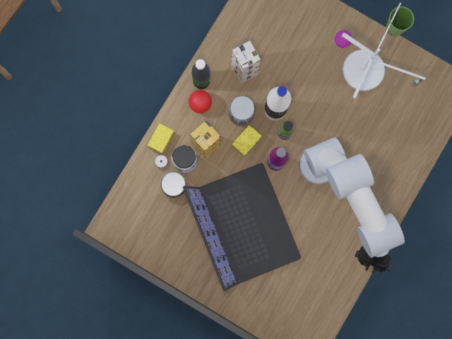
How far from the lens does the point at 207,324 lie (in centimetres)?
359.2

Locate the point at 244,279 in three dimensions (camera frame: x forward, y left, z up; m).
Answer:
(2.750, -0.060, -0.363)

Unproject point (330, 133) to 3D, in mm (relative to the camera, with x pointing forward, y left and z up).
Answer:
(2825, -354, 124)

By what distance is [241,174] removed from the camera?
2.792 metres

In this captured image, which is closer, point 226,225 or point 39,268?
point 226,225

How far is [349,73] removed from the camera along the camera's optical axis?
283.7cm

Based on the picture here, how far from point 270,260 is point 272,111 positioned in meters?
0.494

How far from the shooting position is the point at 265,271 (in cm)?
275.4

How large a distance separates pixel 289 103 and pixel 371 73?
0.376 m

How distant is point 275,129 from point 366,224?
1.861 feet

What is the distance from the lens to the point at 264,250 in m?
2.761

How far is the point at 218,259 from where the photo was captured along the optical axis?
2.616 meters

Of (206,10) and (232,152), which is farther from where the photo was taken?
(206,10)

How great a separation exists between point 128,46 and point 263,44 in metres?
1.051

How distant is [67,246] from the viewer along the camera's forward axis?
3.625m

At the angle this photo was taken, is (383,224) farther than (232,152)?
No

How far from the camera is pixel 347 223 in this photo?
2.789 meters
